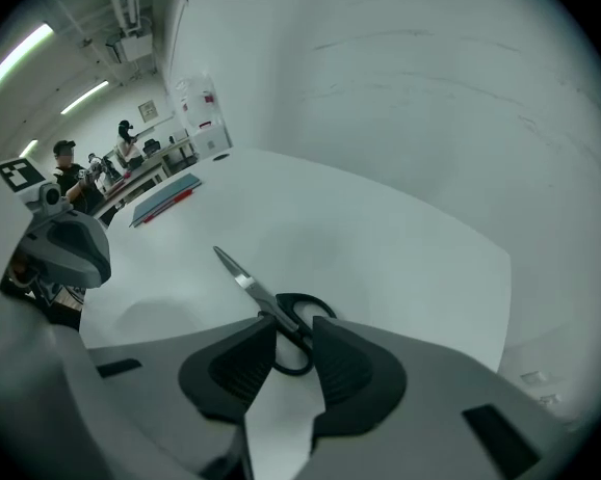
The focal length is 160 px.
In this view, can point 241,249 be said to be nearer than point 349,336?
No

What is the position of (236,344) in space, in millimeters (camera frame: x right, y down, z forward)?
(-30, 51, 64)

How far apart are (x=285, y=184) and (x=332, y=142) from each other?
34.8 centimetres

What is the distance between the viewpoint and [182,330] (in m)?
0.127

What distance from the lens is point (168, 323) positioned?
0.131 m

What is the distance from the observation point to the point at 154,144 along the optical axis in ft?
9.412

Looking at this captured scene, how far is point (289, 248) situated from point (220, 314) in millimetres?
105

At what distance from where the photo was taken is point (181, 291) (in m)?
0.158

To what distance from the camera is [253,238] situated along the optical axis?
206 mm

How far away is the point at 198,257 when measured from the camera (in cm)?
19.3

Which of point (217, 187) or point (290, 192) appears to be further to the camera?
point (217, 187)

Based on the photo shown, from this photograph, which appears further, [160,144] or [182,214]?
[160,144]

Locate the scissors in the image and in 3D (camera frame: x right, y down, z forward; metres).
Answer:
(239, 272), at (-0.069, 0.038, 0.169)

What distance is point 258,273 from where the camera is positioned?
0.169 meters

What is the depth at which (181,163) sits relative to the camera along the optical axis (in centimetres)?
343.2

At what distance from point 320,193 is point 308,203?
33mm

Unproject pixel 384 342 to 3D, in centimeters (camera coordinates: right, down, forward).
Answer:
(4.1, 4.9, 6.4)

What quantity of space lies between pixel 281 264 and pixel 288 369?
104mm
